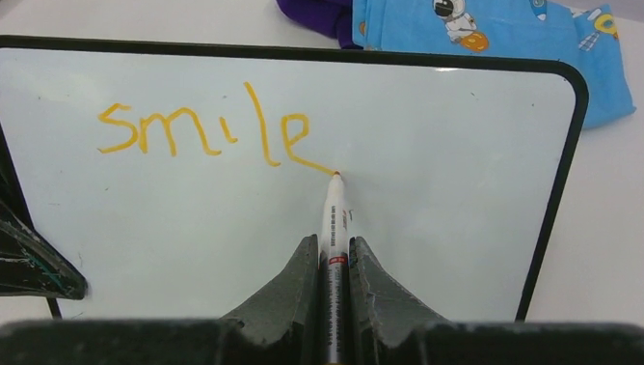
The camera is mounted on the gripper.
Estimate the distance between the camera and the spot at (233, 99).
Maybe 20.8 centimetres.
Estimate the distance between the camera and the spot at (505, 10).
Maybe 44.9 centimetres.
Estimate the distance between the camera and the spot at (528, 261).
Maybe 22.7 centimetres.
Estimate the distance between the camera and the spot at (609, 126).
Maybe 42.3 centimetres.
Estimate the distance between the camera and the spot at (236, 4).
Maybe 51.1 centimetres.
